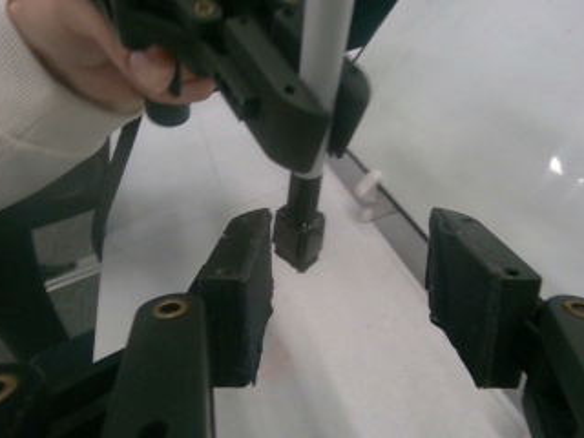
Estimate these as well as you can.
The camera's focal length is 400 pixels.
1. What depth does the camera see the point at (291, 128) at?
10.6 centimeters.
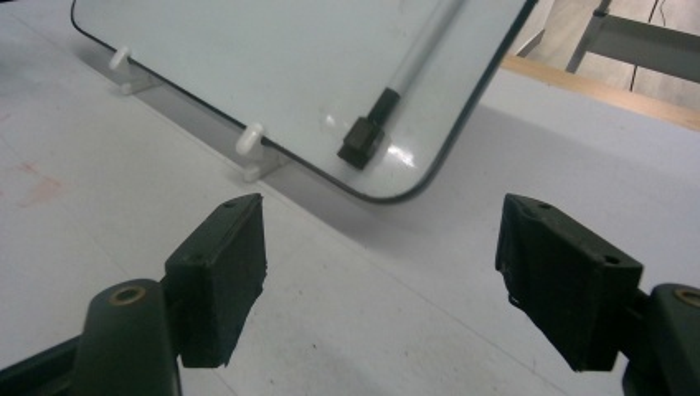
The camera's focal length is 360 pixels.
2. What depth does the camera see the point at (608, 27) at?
136.4 centimeters.
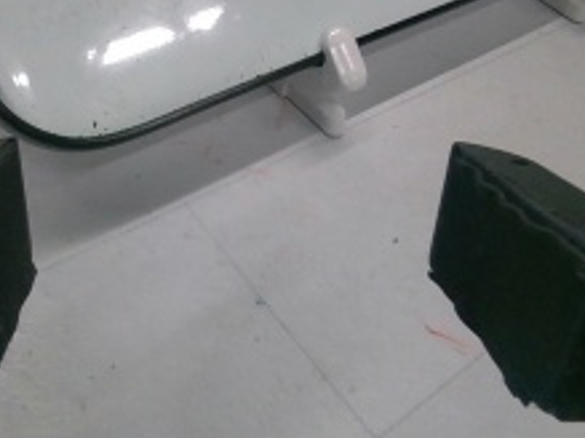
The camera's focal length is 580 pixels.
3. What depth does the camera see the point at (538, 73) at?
28.4 centimeters.
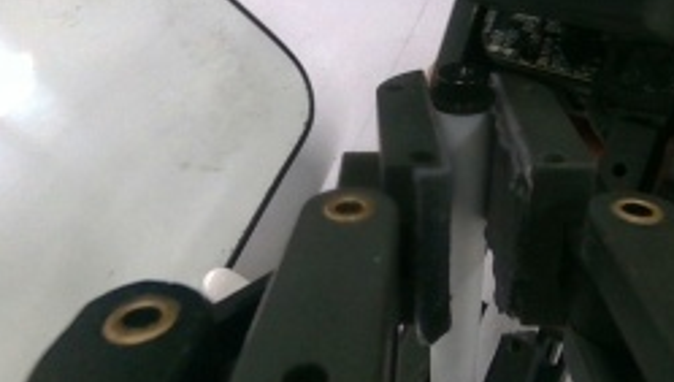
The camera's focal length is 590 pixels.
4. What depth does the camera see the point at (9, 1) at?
20.2 centimeters.
